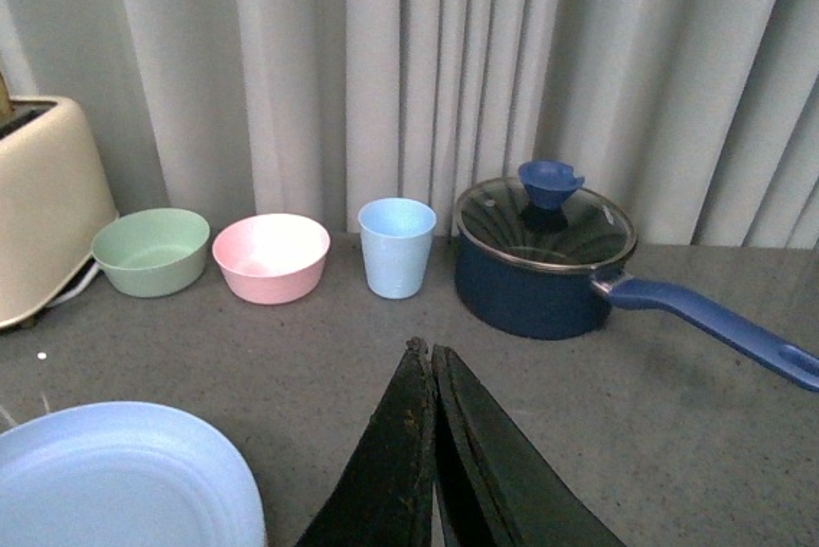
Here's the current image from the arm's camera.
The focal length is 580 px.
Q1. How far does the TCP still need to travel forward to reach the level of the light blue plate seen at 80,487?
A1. 16.4 centimetres

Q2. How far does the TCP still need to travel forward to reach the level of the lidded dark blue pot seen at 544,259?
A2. 34.1 centimetres

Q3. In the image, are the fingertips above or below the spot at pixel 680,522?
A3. above

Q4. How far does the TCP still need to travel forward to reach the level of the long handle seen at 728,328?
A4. 24.3 centimetres

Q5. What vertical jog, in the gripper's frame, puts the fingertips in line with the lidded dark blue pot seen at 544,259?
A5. 19.5 centimetres down

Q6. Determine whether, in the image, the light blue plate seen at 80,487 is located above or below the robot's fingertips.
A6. below

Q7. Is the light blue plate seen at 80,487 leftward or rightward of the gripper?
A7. left

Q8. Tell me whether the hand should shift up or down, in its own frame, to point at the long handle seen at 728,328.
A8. down

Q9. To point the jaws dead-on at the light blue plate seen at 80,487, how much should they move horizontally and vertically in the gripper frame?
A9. 19.8 centimetres left and 26.1 centimetres down

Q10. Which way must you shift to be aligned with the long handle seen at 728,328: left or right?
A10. right

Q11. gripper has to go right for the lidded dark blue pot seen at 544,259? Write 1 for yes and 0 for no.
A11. 1

